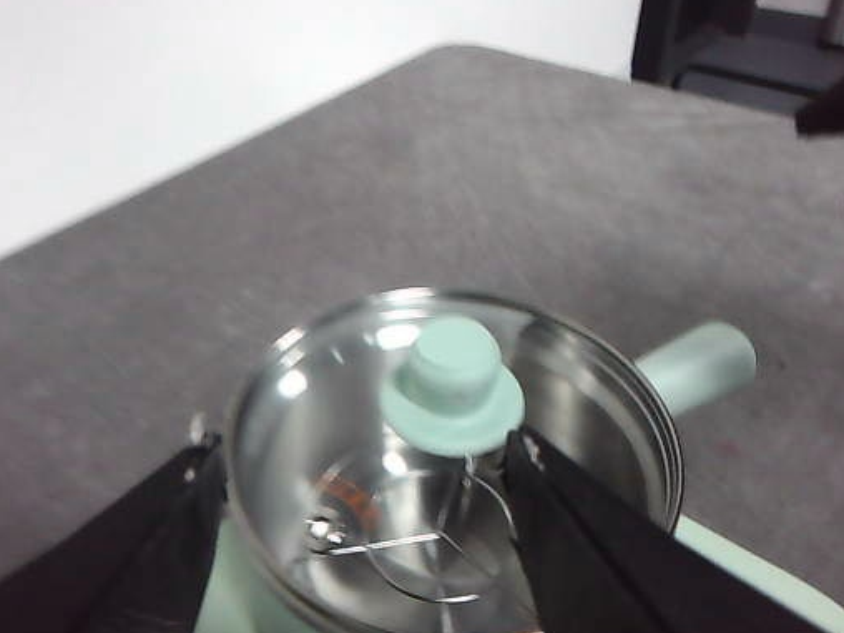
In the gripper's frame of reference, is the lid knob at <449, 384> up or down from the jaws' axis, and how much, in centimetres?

4.7 down

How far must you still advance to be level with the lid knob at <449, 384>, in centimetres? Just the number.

10.0

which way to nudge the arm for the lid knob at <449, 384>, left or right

right

